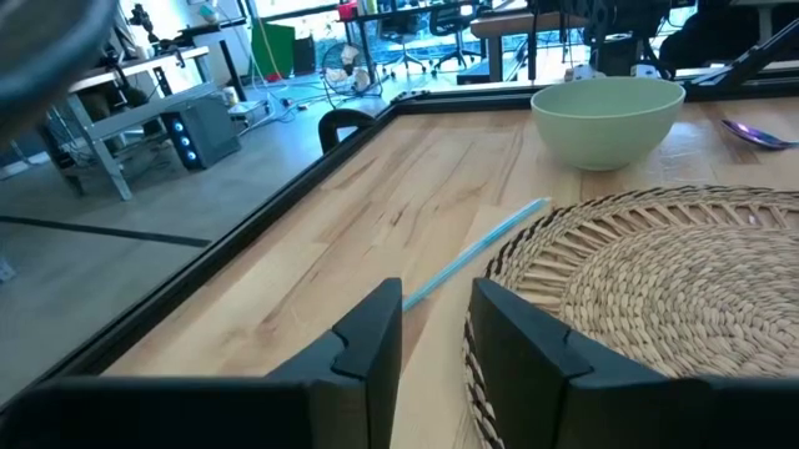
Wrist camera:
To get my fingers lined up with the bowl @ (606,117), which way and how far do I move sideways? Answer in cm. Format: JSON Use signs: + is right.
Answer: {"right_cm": 18.4}
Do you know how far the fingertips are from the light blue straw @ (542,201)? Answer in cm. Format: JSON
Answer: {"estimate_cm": 33.5}
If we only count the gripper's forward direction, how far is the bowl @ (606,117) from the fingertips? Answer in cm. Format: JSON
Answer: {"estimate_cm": 30.1}
